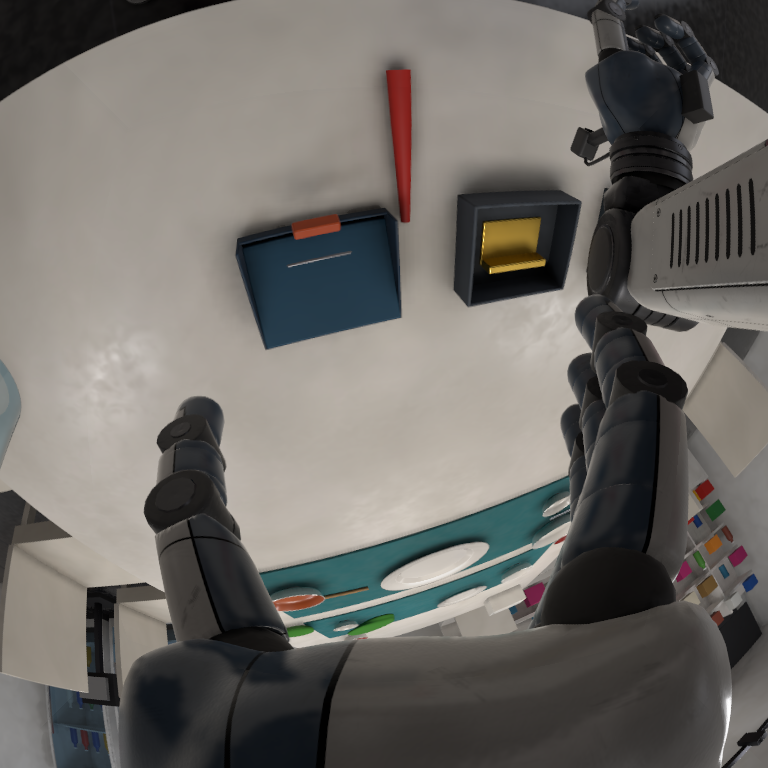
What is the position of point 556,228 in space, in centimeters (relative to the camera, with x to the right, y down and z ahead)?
(21.0, -18.9, 40.2)

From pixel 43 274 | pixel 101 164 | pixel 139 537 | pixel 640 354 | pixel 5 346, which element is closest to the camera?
pixel 640 354

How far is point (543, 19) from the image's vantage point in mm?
224

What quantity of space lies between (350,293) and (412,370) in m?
0.18

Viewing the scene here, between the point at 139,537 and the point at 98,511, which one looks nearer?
the point at 98,511

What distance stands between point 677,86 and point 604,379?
0.22 m

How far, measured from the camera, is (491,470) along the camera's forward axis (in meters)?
0.80

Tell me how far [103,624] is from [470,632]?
3.93 metres

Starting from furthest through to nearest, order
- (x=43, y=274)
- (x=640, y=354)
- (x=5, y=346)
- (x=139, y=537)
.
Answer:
(x=139, y=537) → (x=5, y=346) → (x=43, y=274) → (x=640, y=354)

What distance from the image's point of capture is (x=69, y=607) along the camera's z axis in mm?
1096

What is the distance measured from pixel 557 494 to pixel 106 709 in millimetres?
4624

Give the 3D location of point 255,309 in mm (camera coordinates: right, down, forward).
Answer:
(-121, -70, 339)

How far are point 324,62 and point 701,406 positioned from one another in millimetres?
2355

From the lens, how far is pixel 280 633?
0.06 metres

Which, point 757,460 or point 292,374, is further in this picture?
point 757,460

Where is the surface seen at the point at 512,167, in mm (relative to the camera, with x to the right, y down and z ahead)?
(137, -230, 342)

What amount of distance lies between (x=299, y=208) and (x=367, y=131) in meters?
0.10

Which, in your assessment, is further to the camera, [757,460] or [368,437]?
[757,460]

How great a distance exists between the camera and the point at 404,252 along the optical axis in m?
0.38

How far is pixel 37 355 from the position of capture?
1.022ft

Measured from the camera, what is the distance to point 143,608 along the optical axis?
5.242ft

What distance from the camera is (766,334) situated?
9.102 feet

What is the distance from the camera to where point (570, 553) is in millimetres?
46
